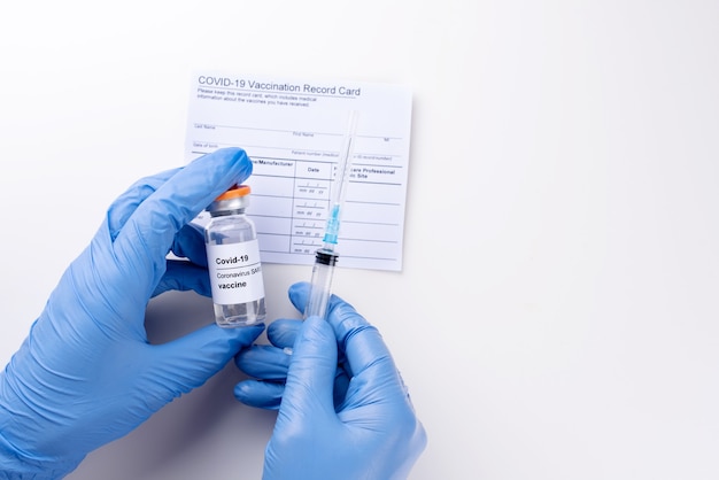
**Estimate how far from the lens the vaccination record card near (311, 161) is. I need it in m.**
0.41 m

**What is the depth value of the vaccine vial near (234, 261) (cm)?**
37 cm

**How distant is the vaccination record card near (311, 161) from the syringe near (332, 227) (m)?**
0.05 m

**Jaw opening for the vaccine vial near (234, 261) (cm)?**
2 cm

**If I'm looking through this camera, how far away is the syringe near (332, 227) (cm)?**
38 cm

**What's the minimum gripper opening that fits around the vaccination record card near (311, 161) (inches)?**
4 in

